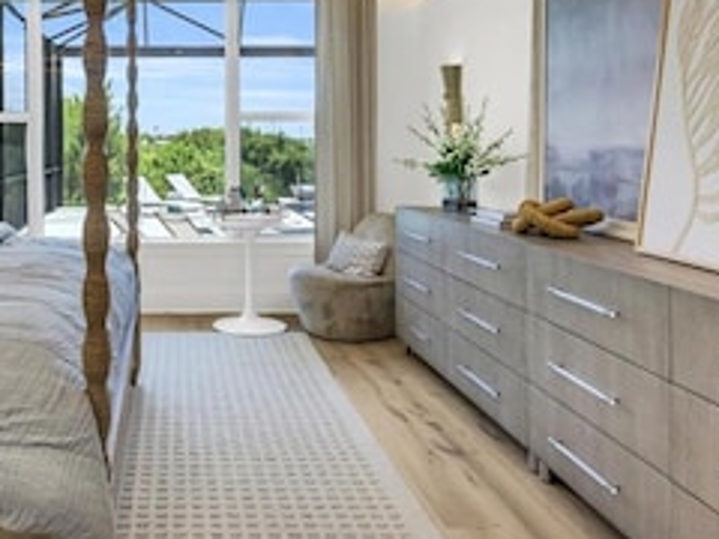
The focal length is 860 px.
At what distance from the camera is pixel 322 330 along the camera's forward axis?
5270 millimetres

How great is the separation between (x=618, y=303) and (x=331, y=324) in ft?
8.47

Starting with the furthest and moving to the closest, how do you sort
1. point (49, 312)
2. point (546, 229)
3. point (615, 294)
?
point (546, 229)
point (615, 294)
point (49, 312)

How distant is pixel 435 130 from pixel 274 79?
4.09ft

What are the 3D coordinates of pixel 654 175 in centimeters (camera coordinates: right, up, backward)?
(95, 34, -317)

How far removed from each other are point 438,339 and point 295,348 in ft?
3.10

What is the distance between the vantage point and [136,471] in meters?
3.14

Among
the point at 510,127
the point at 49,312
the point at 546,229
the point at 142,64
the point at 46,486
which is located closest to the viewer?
the point at 46,486

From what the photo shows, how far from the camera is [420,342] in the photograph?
479 centimetres

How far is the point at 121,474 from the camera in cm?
304

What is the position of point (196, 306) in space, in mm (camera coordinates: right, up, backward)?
(-1122, -251, -5816)

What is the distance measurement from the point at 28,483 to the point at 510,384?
2.18 meters

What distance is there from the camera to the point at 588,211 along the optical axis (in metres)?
3.66

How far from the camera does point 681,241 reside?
2988 millimetres

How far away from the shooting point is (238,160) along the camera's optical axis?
5960mm

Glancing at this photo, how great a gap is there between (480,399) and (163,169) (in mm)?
2972

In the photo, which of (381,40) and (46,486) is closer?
(46,486)

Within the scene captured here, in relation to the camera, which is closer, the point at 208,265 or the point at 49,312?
the point at 49,312

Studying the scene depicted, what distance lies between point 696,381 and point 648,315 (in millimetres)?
259

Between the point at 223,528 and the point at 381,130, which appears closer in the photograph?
the point at 223,528

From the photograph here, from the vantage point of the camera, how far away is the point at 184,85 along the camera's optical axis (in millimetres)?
5808

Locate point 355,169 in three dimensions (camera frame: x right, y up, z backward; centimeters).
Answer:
(-6, 68, -580)

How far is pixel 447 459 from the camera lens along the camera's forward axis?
140 inches
